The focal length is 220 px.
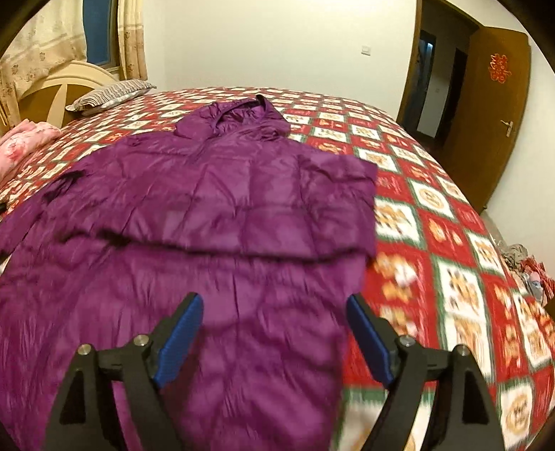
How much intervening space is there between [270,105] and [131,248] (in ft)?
1.410

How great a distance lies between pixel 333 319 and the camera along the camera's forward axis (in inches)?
5.49

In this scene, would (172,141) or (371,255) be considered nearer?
(371,255)

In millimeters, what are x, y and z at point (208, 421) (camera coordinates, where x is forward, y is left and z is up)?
(82, 38, -110)

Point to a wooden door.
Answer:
[493, 112]

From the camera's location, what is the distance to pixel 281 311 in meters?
0.142

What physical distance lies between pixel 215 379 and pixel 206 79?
7.597ft

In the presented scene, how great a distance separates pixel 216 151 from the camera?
0.300 meters

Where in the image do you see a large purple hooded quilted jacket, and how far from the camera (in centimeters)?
(215, 209), 21.2 centimeters

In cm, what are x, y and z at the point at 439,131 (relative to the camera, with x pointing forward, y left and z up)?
(281.6, -285.5, 170.5)

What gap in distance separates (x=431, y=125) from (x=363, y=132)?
3770 millimetres

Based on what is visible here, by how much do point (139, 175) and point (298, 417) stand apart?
32.6 centimetres

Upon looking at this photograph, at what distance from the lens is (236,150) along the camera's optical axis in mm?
299

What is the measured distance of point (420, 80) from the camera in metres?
2.364

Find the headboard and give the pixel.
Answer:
(57, 87)

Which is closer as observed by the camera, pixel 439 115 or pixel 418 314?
pixel 418 314

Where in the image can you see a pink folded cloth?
(19, 144)

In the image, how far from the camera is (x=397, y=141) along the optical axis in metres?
0.514

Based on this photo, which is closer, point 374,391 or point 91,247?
point 374,391

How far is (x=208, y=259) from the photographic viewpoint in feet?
0.550

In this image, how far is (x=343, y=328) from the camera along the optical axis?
5.33 inches

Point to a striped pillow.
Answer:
(107, 94)
